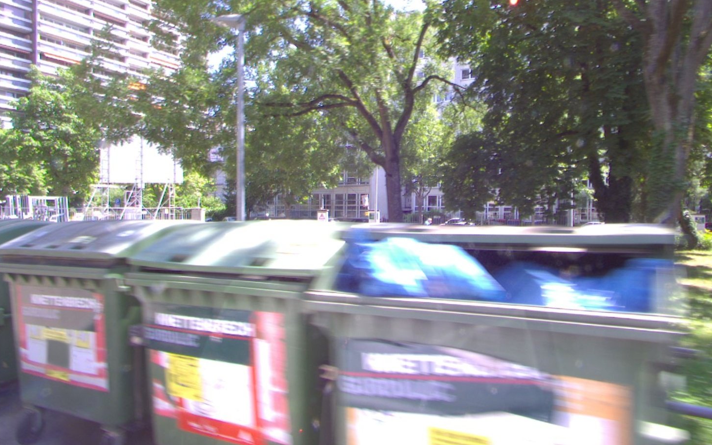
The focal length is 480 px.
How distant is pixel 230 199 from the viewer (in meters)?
54.5

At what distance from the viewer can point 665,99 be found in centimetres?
860

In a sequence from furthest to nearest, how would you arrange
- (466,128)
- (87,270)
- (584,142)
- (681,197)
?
(466,128)
(584,142)
(681,197)
(87,270)

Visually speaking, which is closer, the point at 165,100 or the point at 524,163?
the point at 165,100

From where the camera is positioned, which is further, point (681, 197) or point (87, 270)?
point (681, 197)

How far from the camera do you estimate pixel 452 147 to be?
17.5 metres

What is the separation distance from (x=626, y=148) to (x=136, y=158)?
26.3 meters

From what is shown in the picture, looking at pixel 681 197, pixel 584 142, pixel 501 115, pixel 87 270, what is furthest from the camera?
pixel 501 115

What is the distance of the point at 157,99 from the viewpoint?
1146 centimetres

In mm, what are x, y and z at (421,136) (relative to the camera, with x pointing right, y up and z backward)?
(2843, 3573, -20484)

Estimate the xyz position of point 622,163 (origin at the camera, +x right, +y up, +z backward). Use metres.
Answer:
(8.76, 1.85, -14.95)

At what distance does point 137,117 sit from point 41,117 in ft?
96.1

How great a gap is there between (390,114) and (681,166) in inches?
297

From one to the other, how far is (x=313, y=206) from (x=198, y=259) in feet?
202

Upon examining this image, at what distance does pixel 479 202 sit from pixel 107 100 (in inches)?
456

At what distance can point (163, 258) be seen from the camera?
2.59 m

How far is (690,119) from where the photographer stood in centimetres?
917

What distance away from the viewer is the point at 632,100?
12534 millimetres

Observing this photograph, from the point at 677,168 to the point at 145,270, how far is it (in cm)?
939

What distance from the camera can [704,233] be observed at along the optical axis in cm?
2505

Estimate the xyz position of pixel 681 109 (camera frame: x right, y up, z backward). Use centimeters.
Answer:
(618, 207, -855)

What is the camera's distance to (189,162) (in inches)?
602

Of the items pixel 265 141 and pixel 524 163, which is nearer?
pixel 524 163
